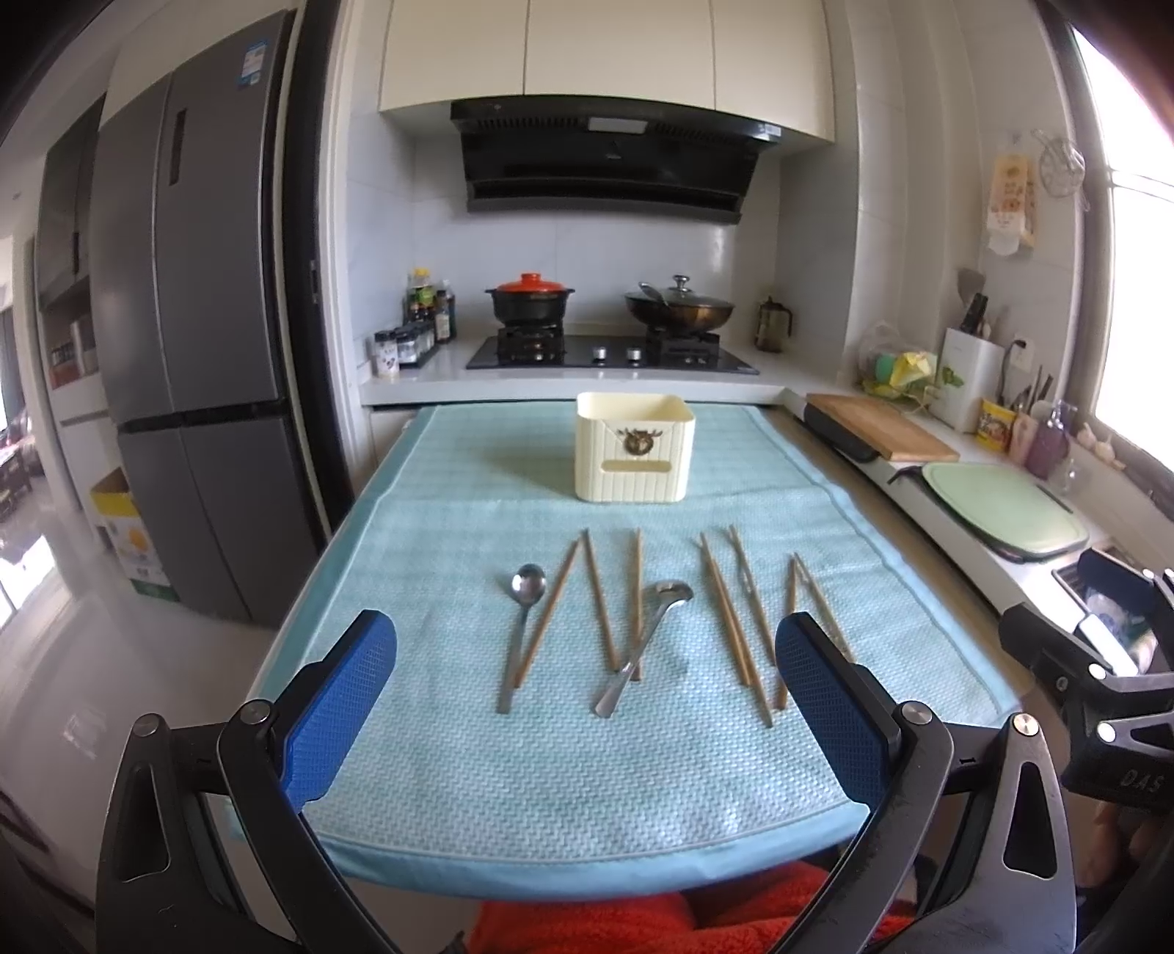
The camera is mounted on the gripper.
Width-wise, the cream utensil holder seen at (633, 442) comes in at 0.159 m.
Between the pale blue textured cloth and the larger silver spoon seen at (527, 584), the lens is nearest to the pale blue textured cloth.
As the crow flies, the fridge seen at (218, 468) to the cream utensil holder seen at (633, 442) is 1.150 m.
